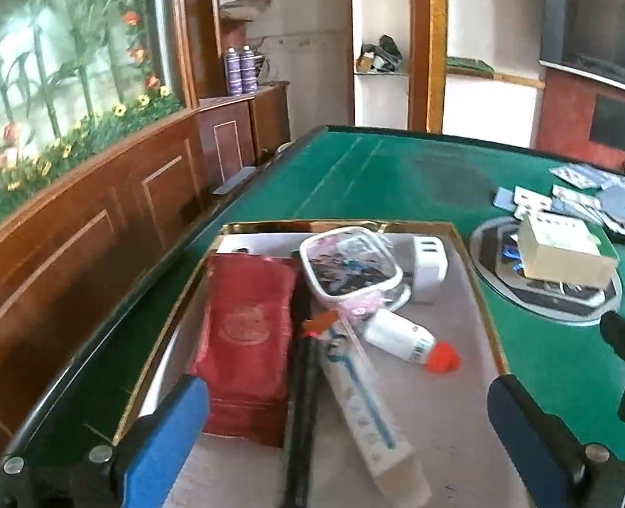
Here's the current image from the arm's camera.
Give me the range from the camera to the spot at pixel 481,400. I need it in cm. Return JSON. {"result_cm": 20.8}
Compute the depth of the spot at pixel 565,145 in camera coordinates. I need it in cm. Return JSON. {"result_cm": 135.7}
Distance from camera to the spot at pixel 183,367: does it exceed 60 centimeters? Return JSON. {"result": false}
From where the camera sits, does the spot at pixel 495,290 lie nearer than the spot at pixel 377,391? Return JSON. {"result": false}
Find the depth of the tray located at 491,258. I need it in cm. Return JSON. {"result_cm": 34.1}
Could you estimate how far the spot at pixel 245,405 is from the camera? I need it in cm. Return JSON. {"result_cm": 20.3}
